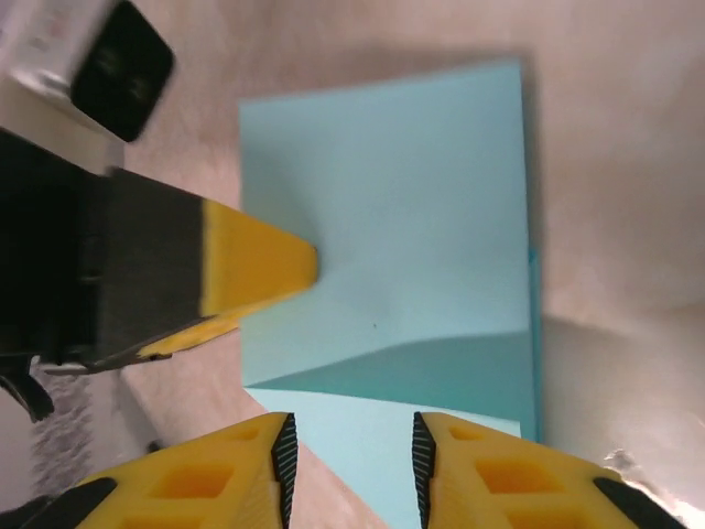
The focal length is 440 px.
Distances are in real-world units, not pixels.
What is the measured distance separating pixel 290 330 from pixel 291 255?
2.6 cm

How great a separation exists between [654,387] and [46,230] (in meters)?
0.179

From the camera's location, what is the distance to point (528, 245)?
0.439 feet

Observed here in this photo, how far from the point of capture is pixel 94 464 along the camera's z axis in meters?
0.664

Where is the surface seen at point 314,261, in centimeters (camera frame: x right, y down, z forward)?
(-1.3, -0.3, 14.7)

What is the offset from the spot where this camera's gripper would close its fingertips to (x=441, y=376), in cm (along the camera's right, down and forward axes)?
(2.7, -0.2, 4.2)

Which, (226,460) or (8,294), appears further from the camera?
(8,294)

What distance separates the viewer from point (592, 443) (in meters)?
0.125

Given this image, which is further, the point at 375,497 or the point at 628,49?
the point at 375,497

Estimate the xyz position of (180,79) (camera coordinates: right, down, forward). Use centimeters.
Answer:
(-15.6, -17.1, 38.9)

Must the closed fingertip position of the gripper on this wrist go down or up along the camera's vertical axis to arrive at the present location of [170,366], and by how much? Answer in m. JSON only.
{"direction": "down", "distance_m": 0.065}

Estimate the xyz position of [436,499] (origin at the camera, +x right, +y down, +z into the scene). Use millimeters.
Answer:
(15, 41, 77)

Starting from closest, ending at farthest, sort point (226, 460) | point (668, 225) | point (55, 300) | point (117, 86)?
point (226, 460) → point (668, 225) → point (55, 300) → point (117, 86)

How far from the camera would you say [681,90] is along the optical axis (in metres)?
0.106

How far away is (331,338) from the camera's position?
0.475 ft

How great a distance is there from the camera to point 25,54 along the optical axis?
0.141 metres

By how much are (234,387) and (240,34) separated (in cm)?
24.8

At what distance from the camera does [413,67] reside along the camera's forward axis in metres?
0.173

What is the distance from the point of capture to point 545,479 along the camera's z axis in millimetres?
66

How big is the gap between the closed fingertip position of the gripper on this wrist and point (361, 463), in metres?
0.057

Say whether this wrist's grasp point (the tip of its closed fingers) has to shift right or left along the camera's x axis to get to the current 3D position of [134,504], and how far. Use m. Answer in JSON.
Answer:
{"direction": "left", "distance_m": 0.030}

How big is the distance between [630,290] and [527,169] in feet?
0.157

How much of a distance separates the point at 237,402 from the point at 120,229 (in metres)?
0.218

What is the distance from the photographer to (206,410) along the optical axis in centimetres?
36.8

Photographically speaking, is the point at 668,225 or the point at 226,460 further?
the point at 668,225

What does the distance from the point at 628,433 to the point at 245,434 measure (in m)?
0.104

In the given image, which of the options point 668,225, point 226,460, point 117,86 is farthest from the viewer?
point 117,86
